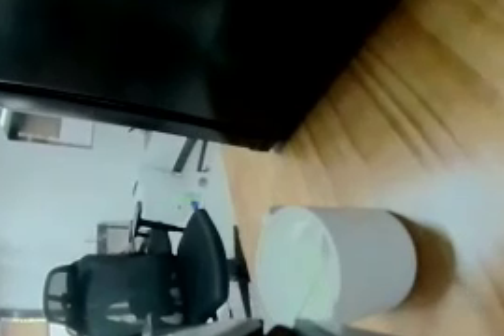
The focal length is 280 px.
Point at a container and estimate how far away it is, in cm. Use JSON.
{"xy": [348, 262], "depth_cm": 14.7}
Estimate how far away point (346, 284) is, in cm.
14.4
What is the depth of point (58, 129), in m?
1.88
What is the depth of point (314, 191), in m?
0.29
